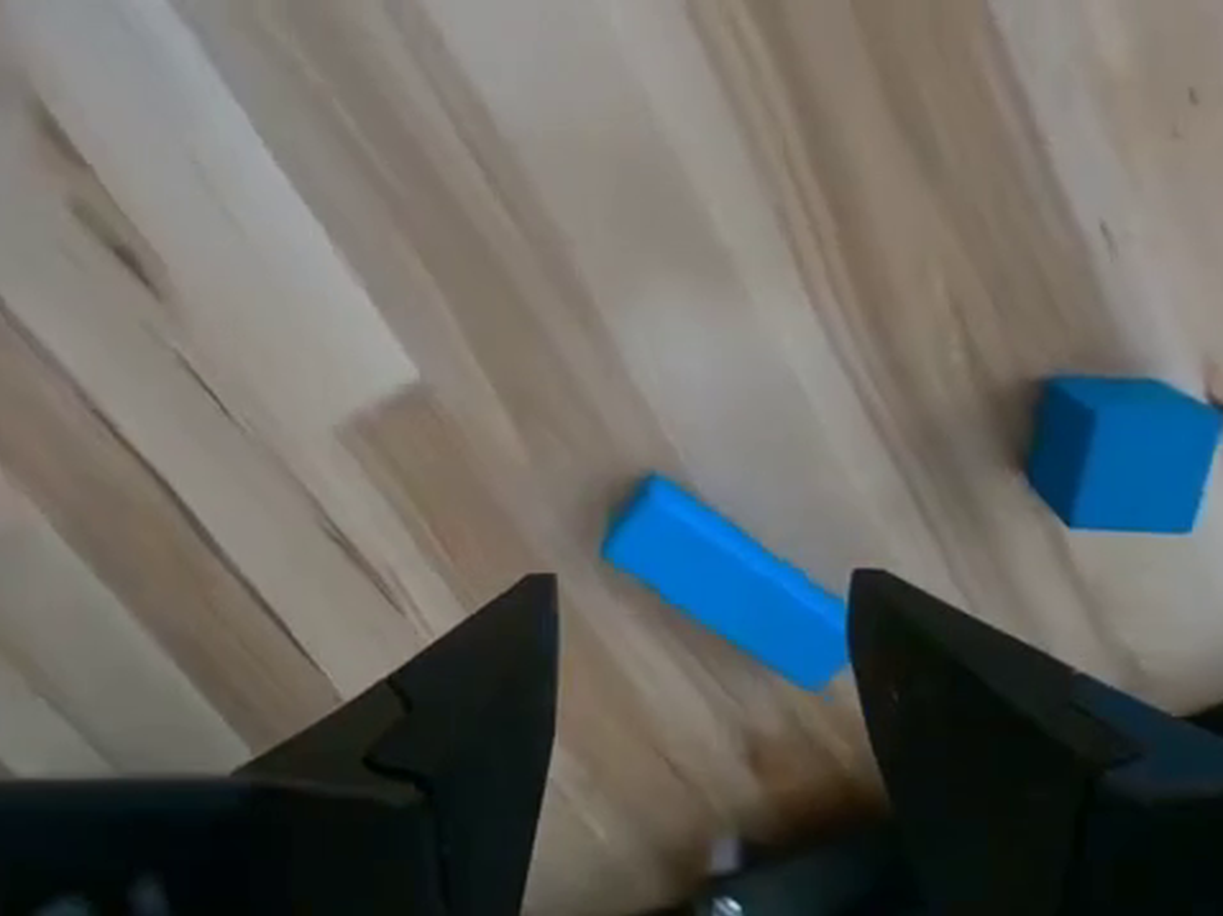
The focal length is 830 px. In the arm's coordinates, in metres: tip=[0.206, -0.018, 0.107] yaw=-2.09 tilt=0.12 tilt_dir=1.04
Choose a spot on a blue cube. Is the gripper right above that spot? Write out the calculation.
Blue cube: at (1121, 454)
Where the gripper would land: (731, 376)
Gap right in the picture ≈ 0.090 m
Gap up in the picture ≈ -0.008 m
Picture right, in the arm's axes = (cos(yaw), sin(yaw)) = (cos(-2.09), sin(-2.09)) = (-0.496, -0.868)
Picture up, in the arm's axes = (-sin(yaw), cos(yaw)) = (0.868, -0.496)
Move = gap right × picture right + gap up × picture up = 0.090 × (-0.496, -0.868) + (-0.008) × (0.868, -0.496) = (-0.052, -0.074) m
Goal = tip + move = (0.206, -0.018) + (-0.052, -0.074) = (0.154, -0.092) m
Distance to move = √((-0.052)² + (-0.074)²) = 0.090 m
Lined up (within 0.02 m)? 0.090 ≥ 0.02, so no
